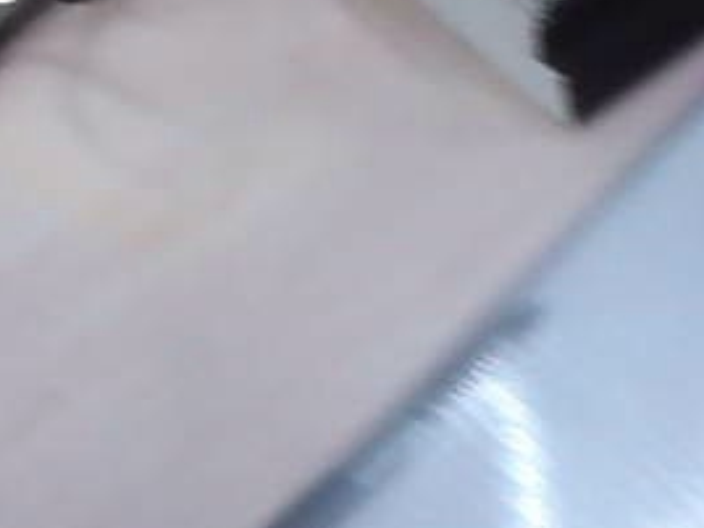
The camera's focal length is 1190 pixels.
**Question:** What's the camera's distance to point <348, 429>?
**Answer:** 400 millimeters.

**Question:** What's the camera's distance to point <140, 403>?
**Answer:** 428 millimeters.

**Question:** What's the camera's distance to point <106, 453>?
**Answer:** 419 millimeters.

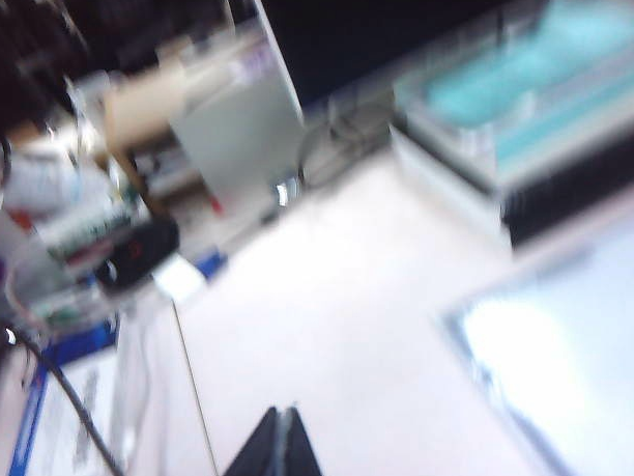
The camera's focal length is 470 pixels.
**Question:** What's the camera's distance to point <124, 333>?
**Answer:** 507 millimeters.

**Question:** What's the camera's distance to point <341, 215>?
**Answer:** 555 millimeters.

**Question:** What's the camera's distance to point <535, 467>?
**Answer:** 308 millimeters.

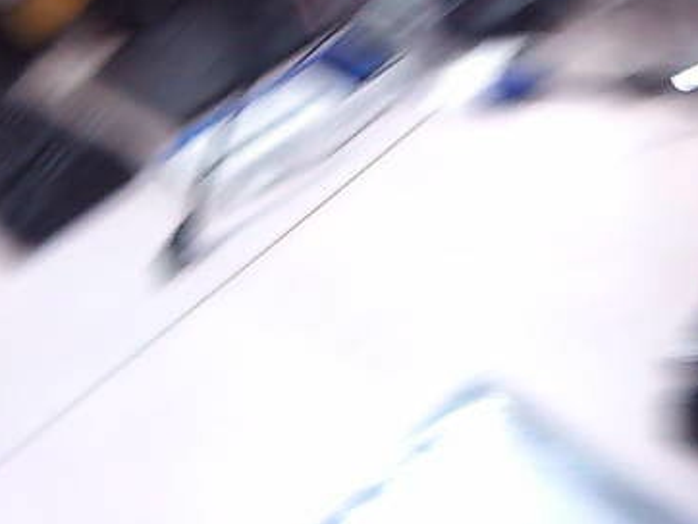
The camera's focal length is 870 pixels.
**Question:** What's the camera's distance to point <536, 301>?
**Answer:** 478 millimeters.

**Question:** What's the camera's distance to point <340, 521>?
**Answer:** 418 millimeters.

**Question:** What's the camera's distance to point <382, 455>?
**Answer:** 438 millimeters.

